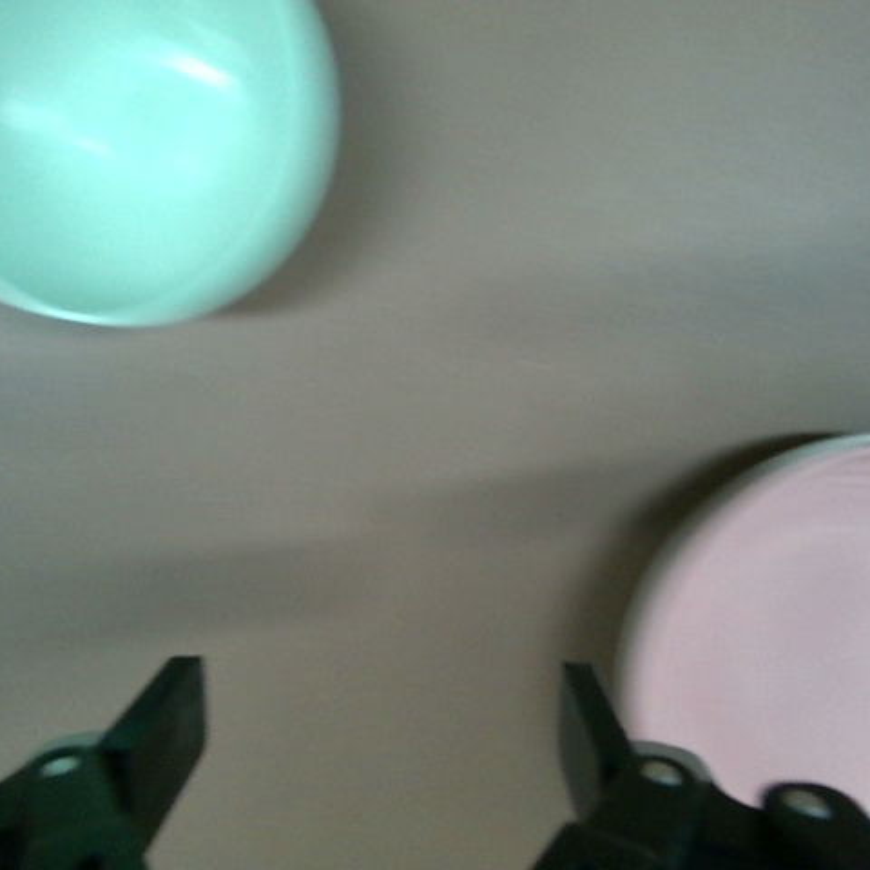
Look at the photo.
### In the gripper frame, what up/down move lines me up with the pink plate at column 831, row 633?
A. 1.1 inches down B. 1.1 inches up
A

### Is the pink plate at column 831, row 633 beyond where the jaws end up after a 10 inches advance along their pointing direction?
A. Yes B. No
B

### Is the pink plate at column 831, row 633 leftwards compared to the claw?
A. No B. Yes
A

